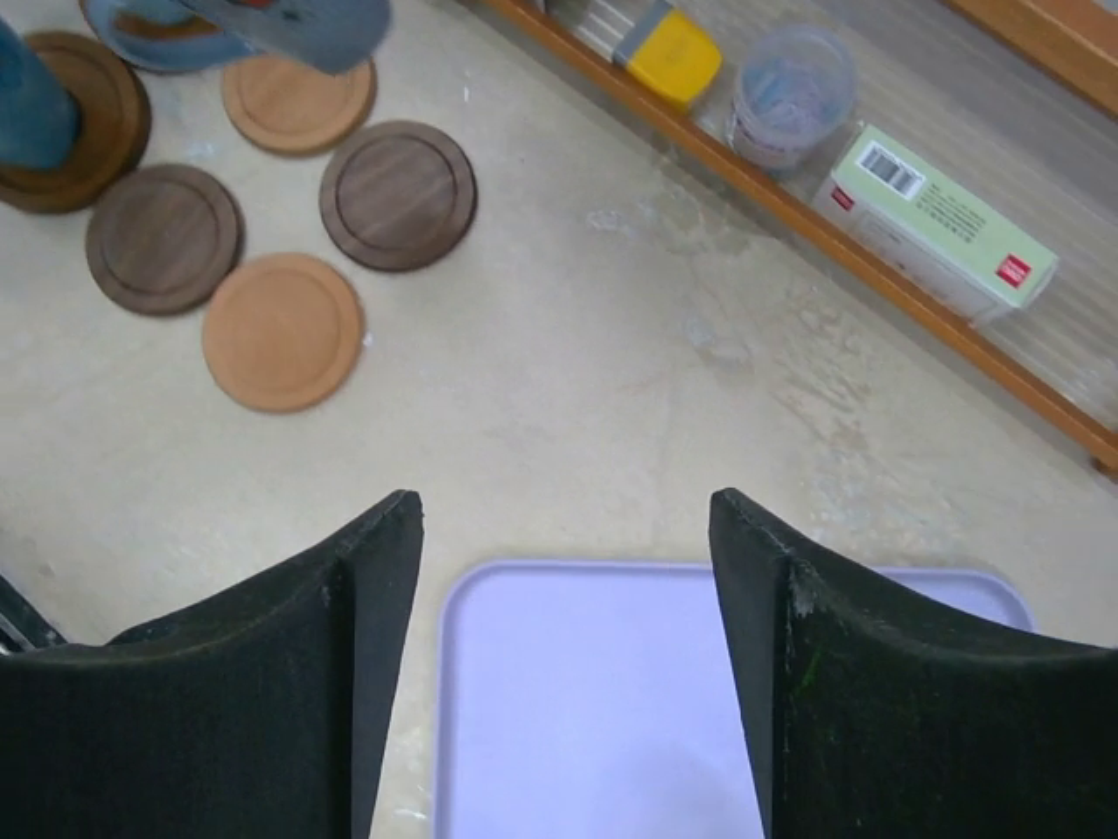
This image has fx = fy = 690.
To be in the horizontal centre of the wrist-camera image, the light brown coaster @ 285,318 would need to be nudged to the right.
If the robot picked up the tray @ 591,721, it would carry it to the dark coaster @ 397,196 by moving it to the left in the frame.
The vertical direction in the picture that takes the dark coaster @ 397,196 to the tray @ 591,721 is down.
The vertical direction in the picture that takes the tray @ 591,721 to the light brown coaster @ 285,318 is up.
